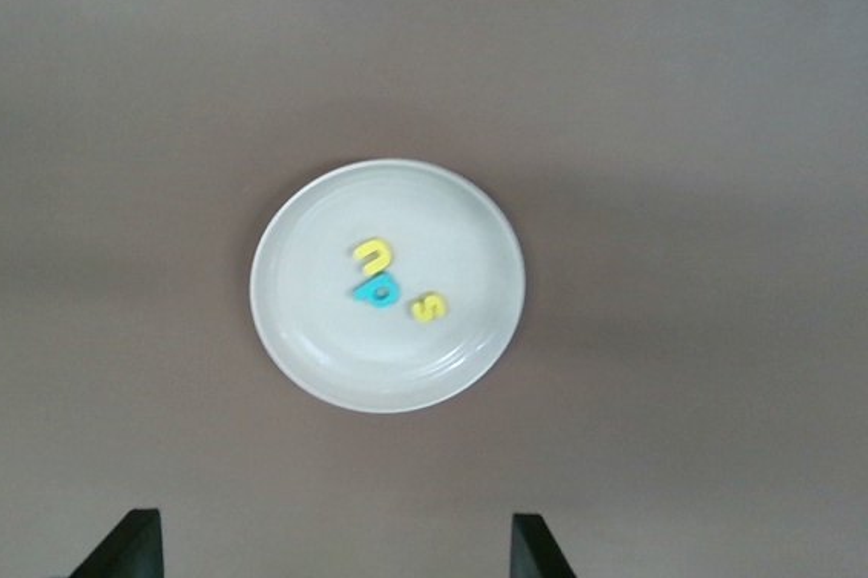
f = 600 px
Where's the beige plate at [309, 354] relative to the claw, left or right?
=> left
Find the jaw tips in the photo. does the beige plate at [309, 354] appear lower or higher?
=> Higher.
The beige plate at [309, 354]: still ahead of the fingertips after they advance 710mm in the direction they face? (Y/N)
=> N.
